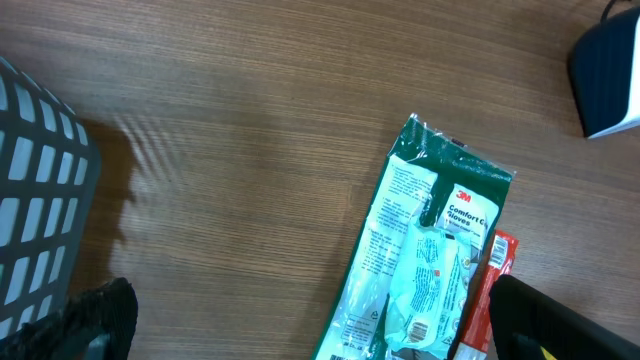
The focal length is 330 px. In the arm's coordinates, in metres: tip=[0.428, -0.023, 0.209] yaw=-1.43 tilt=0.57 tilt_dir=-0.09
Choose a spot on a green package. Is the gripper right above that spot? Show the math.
Green package: at (393, 205)
Spot straight below the gripper: (286, 238)
Offset right in the picture ≈ 0.103 m
Offset up in the picture ≈ 0.033 m
Picture right, in the arm's axes = (cos(yaw), sin(yaw)) = (cos(-1.43), sin(-1.43)) = (0.140, -0.990)
Picture up, in the arm's axes = (-sin(yaw), cos(yaw)) = (0.990, 0.140)
Move = offset right × picture right + offset up × picture up = 0.103 × (0.140, -0.990) + 0.033 × (0.990, 0.140) = (0.047, -0.097) m
New position = tip + move = (0.428, -0.023) + (0.047, -0.097) = (0.475, -0.120) m
Distance to move = √(0.047² + (-0.097)²) = 0.108 m
Lined up (within 0.02 m)? 0.108 ≥ 0.02, so no
